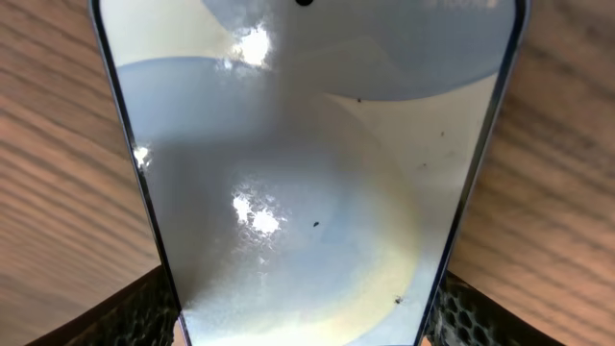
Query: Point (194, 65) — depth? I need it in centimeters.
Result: 6.1 cm.
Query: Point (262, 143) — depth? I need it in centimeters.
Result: 6.7 cm.
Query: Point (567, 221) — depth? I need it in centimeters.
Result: 8.5 cm.
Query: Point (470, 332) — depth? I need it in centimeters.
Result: 7.3 cm.
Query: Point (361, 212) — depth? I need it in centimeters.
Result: 7.4 cm.
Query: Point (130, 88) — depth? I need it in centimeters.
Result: 6.3 cm.
